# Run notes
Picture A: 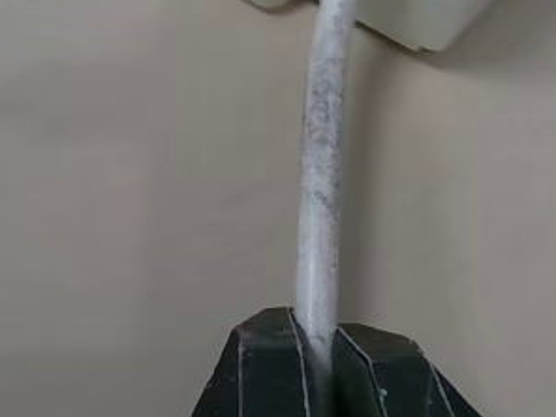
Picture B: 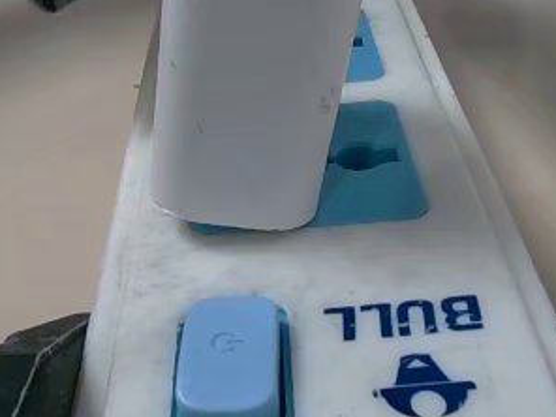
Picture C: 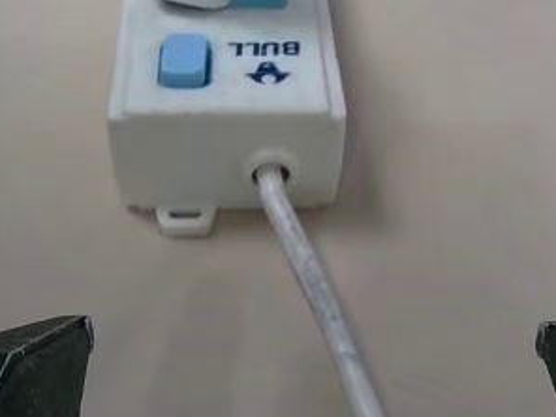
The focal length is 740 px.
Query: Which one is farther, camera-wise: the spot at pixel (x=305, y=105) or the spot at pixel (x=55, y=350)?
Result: The spot at pixel (x=305, y=105).
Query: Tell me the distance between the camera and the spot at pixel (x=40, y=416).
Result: 78 mm.
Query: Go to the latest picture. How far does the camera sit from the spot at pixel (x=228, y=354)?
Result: 172 mm.
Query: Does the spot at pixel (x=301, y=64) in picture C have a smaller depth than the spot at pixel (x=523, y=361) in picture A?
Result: No.
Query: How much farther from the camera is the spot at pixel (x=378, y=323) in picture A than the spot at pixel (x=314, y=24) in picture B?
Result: 36 mm.
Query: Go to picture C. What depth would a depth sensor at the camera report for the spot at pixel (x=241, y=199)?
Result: 191 mm.
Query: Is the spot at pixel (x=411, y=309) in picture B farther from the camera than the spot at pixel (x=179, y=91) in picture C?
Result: No.
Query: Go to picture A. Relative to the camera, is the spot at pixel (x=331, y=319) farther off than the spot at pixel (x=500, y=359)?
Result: No.
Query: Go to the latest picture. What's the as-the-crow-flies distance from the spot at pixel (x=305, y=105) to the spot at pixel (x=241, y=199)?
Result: 31 mm.
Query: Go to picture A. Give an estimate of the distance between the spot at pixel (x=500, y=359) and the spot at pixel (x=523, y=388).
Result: 6 mm.
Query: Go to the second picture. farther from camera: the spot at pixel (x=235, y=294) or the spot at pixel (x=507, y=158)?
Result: The spot at pixel (x=507, y=158).
